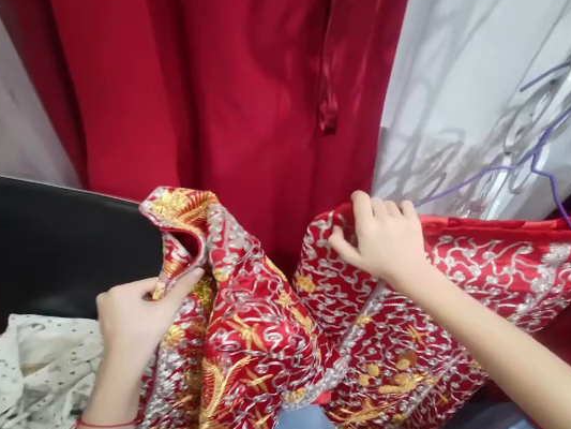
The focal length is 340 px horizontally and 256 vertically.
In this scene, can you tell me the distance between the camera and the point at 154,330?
30.3 cm

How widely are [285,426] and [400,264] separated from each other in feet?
1.326

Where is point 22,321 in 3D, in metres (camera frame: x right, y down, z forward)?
(-0.362, 0.200, 0.475)

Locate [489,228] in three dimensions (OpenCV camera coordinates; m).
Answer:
(0.221, 0.021, 0.348)

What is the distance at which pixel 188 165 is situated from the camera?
488 millimetres

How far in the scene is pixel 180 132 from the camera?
466 mm

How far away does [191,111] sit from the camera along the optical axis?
0.444 metres

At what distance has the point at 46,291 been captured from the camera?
0.682m

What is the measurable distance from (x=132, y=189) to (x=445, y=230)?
38.6cm

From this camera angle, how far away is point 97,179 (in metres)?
0.462

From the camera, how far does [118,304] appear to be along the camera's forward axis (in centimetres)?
30.8

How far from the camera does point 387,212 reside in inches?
14.00

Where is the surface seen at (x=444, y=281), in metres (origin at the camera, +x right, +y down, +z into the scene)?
(0.154, 0.086, 0.302)

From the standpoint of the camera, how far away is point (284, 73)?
1.438ft

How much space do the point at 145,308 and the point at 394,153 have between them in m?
0.574
